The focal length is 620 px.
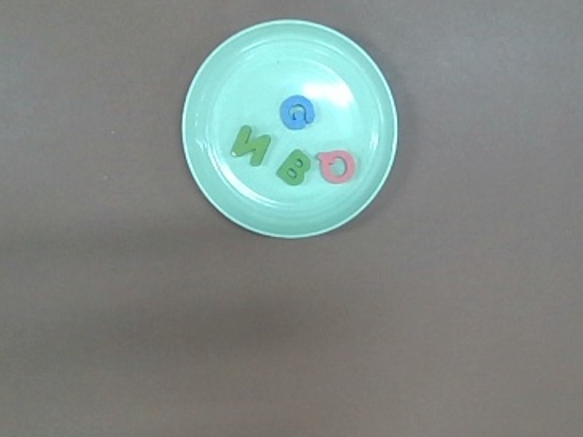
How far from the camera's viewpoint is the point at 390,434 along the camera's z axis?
0.632 m

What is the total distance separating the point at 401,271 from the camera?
606mm

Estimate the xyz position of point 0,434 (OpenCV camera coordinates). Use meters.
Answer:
(-0.307, 0.230, 0.672)

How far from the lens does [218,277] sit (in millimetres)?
624

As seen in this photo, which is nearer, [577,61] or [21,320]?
[577,61]

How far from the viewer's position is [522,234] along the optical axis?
590 mm

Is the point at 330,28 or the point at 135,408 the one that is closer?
the point at 330,28

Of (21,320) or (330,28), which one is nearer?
(330,28)

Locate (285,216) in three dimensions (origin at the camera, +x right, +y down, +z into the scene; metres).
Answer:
(-0.004, -0.001, 0.596)

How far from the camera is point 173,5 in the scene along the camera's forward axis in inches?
23.24

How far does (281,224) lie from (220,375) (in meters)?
0.174

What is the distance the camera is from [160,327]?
2.092 feet

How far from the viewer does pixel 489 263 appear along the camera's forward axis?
597 millimetres

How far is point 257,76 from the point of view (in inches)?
23.21

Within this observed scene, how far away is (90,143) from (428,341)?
386 millimetres

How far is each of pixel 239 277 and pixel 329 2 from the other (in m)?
0.277

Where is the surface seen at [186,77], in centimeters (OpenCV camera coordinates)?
(-9.8, -13.4, 59.9)

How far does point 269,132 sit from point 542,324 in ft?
1.081

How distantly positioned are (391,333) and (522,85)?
0.892 ft

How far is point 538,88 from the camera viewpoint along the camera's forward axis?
1.867 feet

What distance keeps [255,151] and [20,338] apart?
31.3 cm
